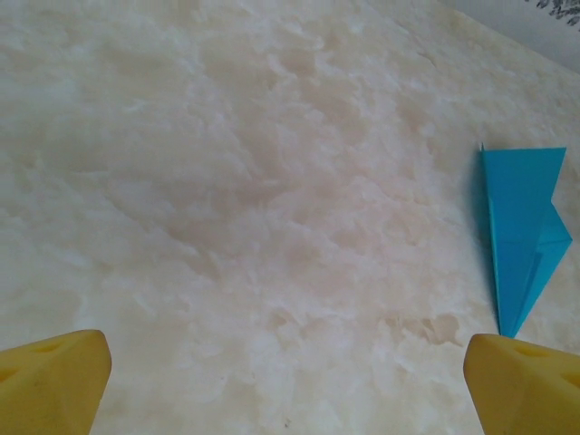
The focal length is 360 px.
In terms of distance from the camera, does the surface at (414, 21) exceed the surface at (265, 152)? Write 1 for yes and 0 for no.

1

Range to the surface at (208, 206), in m?

0.265

For my depth test, please say which of the surface at (85, 251) and the surface at (275, 100) is the farther object.

surface at (275, 100)

Tell me the distance from the camera to the surface at (50, 323). Use m.

0.207

